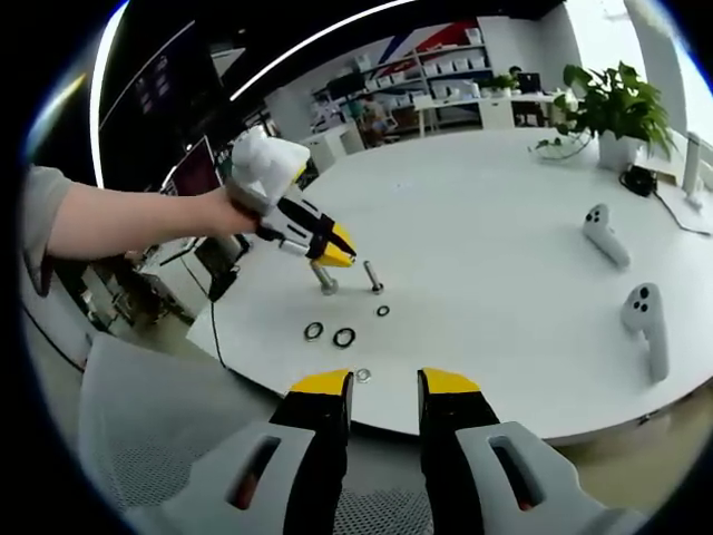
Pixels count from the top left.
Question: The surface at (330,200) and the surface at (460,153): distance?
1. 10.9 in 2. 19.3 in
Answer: 2

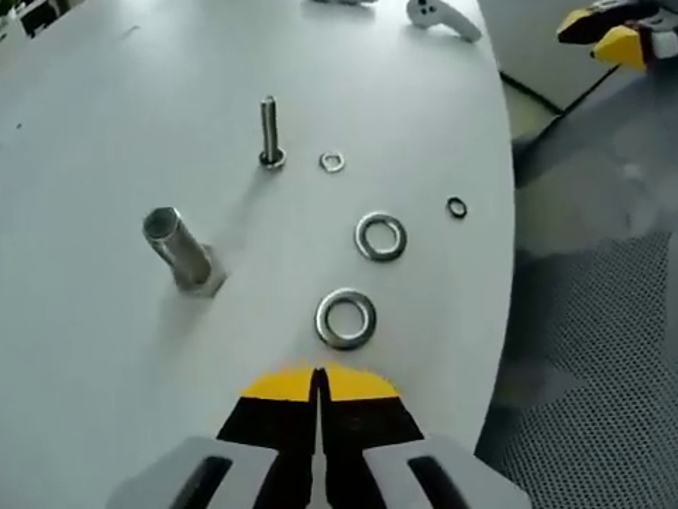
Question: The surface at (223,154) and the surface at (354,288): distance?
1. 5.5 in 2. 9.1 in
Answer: 1

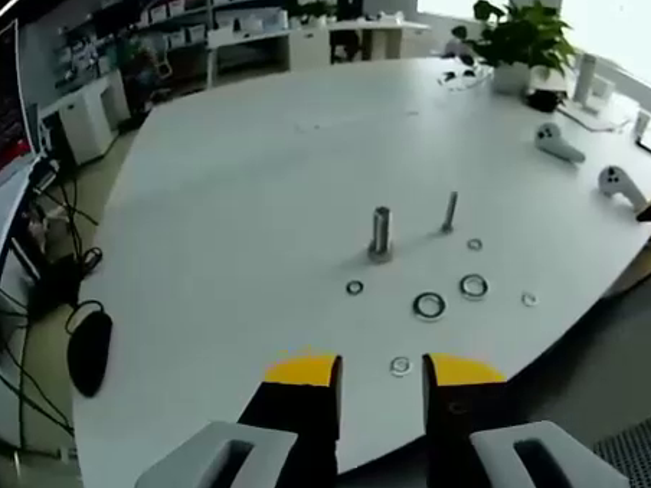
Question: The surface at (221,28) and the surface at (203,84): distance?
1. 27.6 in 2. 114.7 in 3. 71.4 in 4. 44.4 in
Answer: 4

